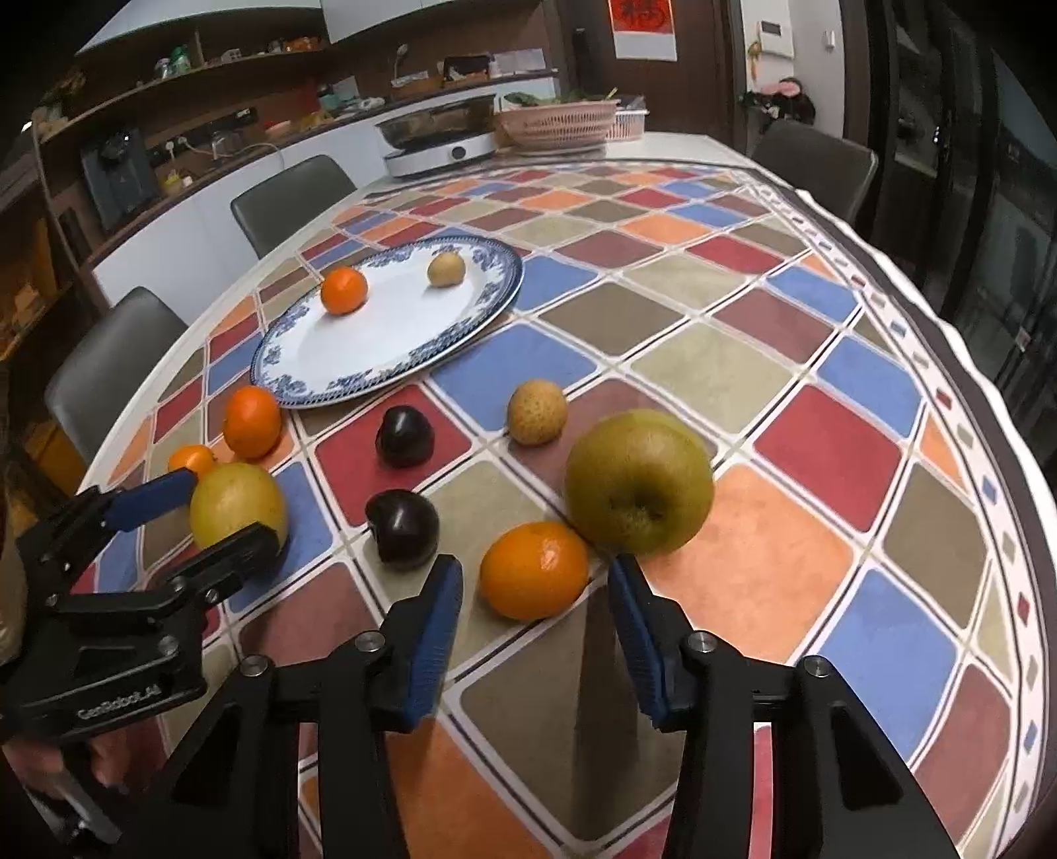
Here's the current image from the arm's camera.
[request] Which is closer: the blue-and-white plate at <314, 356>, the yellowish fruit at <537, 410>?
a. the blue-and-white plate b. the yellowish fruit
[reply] b
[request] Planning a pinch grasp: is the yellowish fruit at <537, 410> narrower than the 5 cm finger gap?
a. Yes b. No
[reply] a
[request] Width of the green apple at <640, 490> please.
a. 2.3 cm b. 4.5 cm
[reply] b
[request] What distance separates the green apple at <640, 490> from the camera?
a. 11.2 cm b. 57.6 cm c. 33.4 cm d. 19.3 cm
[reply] a
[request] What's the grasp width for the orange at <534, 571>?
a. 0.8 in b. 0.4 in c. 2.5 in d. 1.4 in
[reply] d
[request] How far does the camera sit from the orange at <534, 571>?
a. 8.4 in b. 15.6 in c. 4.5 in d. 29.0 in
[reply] c
